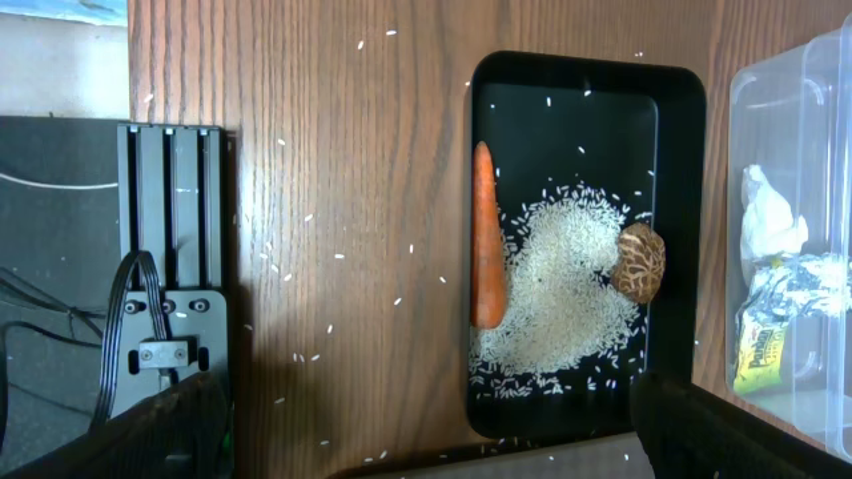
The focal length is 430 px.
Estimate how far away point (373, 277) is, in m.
0.320
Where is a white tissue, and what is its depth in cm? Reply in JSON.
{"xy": [774, 234], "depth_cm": 36.3}
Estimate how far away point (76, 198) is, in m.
0.293
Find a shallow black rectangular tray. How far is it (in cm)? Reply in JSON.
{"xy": [634, 124], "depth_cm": 35.1}
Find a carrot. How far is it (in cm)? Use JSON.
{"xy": [489, 277], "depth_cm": 30.9}
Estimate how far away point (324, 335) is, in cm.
31.6
